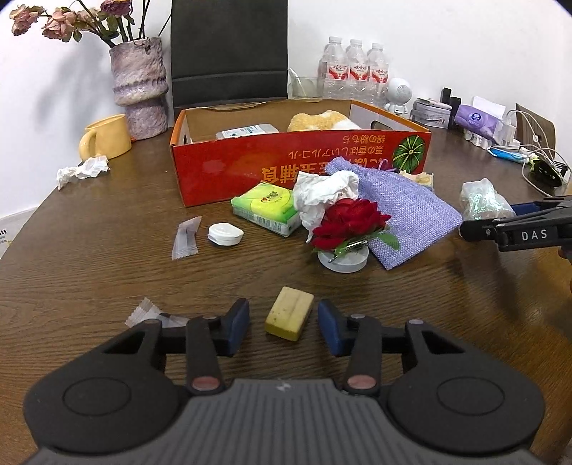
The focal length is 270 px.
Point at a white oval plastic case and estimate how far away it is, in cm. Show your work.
Pixel: (225, 233)
Opposite edges: (209, 227), (240, 242)
Size in pixels = sqrt((240 - 209)^2 + (242 - 227)^2) = 34 px
Physical size: about 2.9 cm
Depth = focal length * physical size / size in pixels = 270 * 2.9 / 34 = 23.0 cm
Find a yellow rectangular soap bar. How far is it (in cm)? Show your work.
Pixel: (290, 317)
Opposite edges: (272, 306), (307, 320)
Size in pixels = sqrt((307 - 272)^2 + (320 - 306)^2) = 38 px
Physical size: about 2.3 cm
Depth = focal length * physical size / size in pixels = 270 * 2.3 / 38 = 16.3 cm
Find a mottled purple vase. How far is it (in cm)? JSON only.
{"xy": [139, 89], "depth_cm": 44.8}
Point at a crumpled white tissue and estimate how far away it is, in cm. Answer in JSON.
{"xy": [84, 170], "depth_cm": 36.8}
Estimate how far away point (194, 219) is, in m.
0.250
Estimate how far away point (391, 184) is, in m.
0.244
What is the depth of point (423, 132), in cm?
30.4
